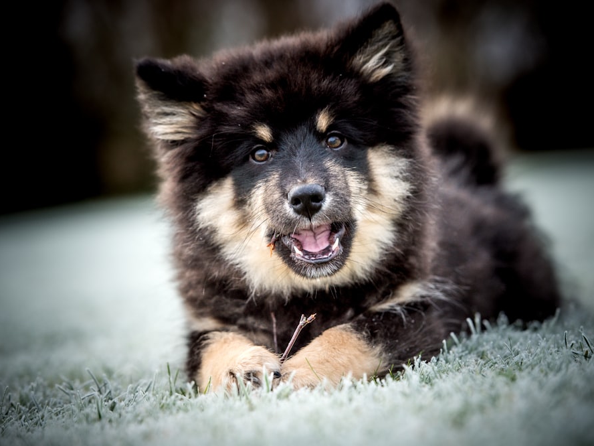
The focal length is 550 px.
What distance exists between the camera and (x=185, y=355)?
9.81ft

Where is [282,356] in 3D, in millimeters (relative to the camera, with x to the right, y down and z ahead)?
(-64, 594, 2461)

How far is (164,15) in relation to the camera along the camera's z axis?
21617mm

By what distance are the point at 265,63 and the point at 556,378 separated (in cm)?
195

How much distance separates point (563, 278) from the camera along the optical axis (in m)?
4.64

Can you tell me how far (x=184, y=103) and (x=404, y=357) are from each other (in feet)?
5.42

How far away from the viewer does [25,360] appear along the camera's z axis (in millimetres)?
3564

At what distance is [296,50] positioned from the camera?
9.35 ft

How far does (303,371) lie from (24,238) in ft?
38.3

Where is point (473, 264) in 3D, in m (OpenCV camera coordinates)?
(1.06, 0.25, 3.30)

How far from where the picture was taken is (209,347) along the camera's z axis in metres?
2.63

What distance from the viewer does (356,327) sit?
2.53 meters

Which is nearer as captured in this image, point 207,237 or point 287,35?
point 207,237

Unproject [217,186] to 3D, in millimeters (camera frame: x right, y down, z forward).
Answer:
(-407, -185, 2819)

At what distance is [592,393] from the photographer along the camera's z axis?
1.64 m

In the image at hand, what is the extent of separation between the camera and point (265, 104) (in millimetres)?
2673

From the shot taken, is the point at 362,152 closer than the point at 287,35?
Yes

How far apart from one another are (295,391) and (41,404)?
3.88ft

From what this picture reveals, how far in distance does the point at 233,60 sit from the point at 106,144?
19.3 meters

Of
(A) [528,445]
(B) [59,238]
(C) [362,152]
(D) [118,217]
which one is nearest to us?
(A) [528,445]

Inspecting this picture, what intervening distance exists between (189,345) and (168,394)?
0.55 metres

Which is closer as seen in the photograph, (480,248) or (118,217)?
(480,248)

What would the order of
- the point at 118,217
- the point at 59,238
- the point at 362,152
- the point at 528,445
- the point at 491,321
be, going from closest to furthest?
the point at 528,445, the point at 362,152, the point at 491,321, the point at 59,238, the point at 118,217
